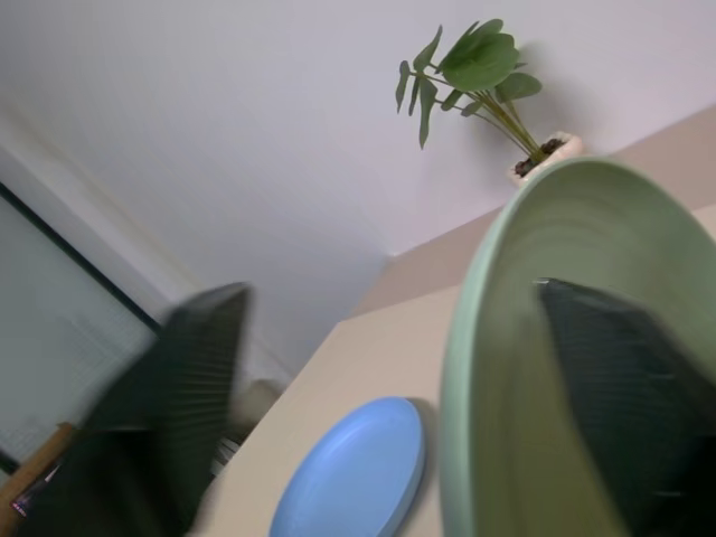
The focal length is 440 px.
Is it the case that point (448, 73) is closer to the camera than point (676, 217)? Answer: no
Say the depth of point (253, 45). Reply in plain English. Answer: Close to 0.789 m.
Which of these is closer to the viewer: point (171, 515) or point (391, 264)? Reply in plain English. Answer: It's point (171, 515).
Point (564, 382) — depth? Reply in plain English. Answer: About 0.089 m.
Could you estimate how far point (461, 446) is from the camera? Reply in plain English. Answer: The camera is 0.078 m from point (461, 446).
